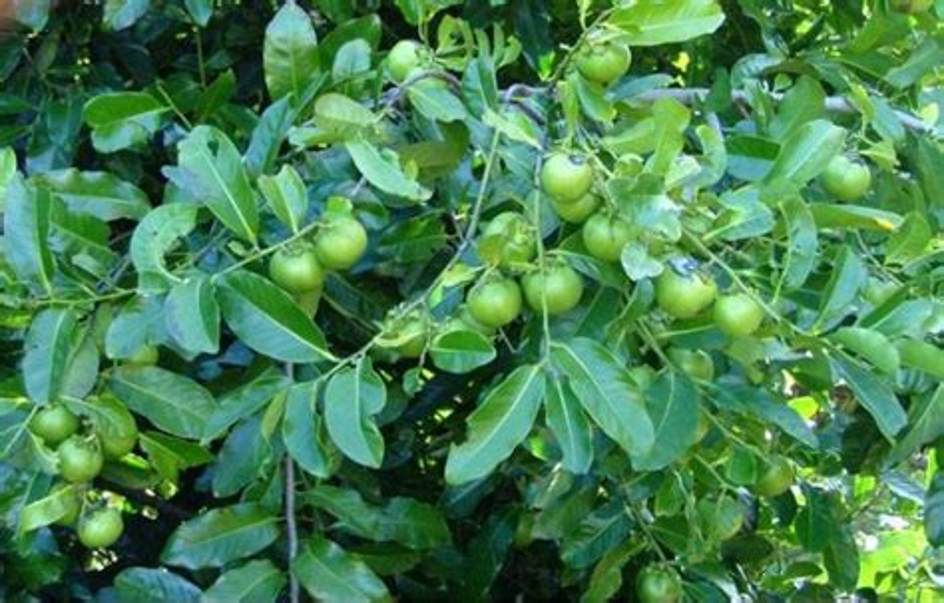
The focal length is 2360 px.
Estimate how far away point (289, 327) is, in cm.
259.2
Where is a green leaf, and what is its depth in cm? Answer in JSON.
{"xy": [496, 424], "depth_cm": 250.3}
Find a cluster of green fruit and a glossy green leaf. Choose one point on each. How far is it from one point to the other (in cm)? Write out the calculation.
Cluster of green fruit: pixel (82, 472), depth ≈ 264.5 cm
Glossy green leaf: pixel (222, 536), depth ≈ 284.8 cm
Difference in the image plane ≈ 16.3 cm
Depth difference = 284.8 - 264.5 = 20.3 cm
Straight-line distance = sqrt(difference in the image plane^2 + depth difference^2) = sqrt(16.3^2 + 20.3^2) = 26.0 cm
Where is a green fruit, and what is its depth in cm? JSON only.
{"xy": [554, 289], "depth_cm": 248.4}
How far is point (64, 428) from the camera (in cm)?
264.9
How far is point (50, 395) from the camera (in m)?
2.598
